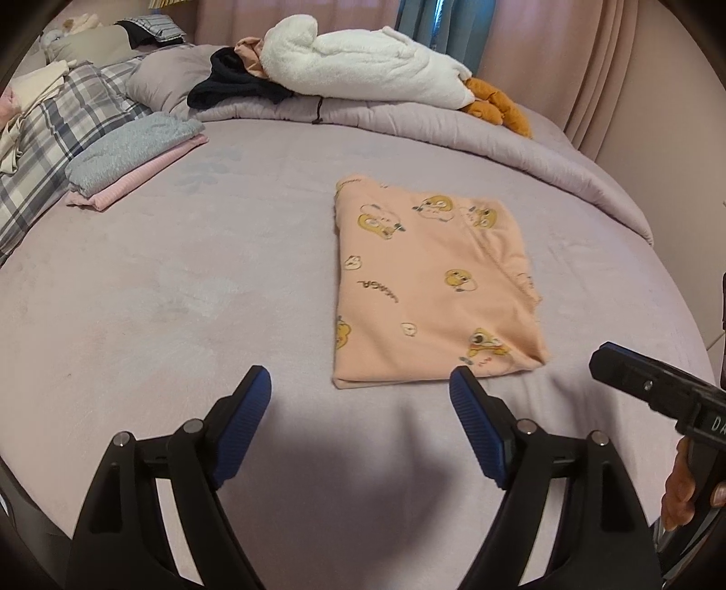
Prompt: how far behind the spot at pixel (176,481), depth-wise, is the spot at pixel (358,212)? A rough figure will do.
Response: 7 in

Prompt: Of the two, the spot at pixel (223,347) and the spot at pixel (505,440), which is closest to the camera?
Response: the spot at pixel (505,440)

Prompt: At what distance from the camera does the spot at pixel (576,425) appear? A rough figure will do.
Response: 6 in

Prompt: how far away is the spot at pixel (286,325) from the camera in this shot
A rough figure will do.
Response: 8 in

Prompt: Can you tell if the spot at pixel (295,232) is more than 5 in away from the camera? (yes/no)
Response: yes

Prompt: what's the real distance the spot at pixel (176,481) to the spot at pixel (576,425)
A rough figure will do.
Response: 10 in

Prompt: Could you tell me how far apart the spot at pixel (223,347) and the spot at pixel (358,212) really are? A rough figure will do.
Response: 6 in

